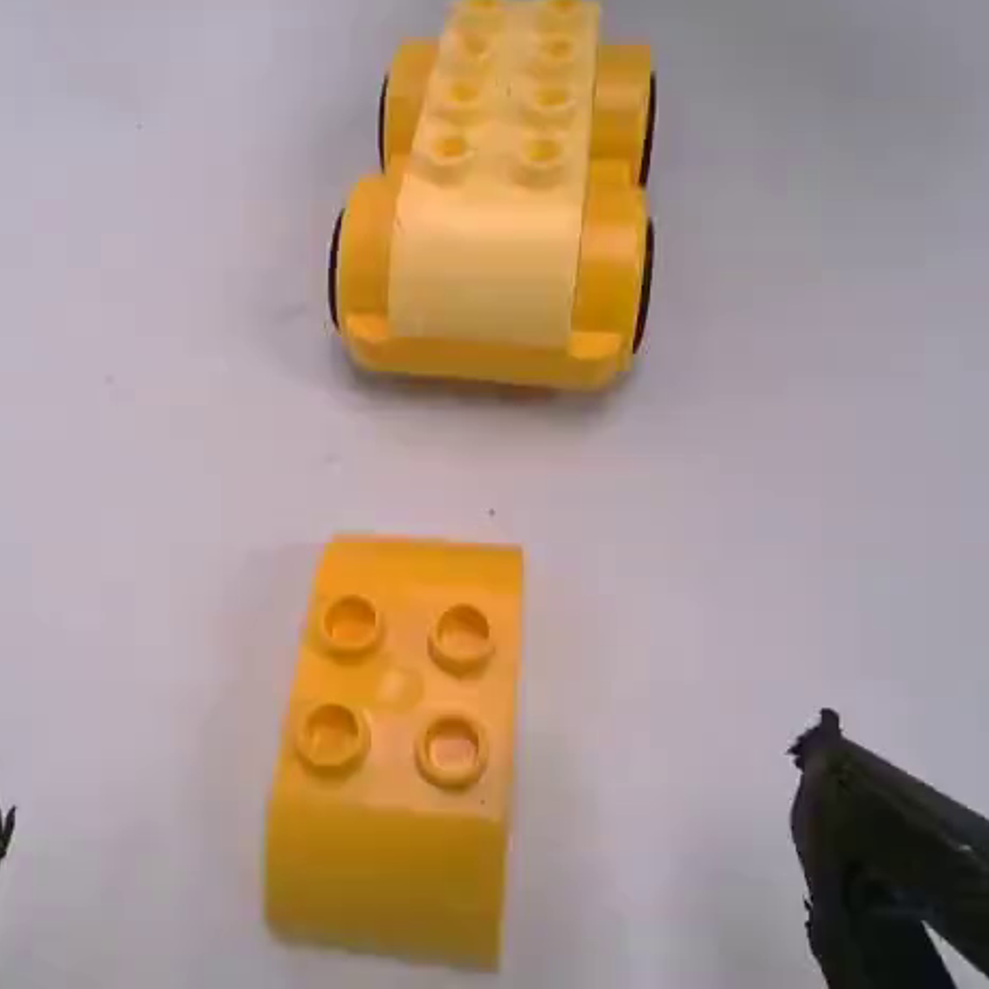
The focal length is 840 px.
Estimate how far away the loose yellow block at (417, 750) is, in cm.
11.4
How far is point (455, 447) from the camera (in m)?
0.164
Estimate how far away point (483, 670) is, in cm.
11.8
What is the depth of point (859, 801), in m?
0.081
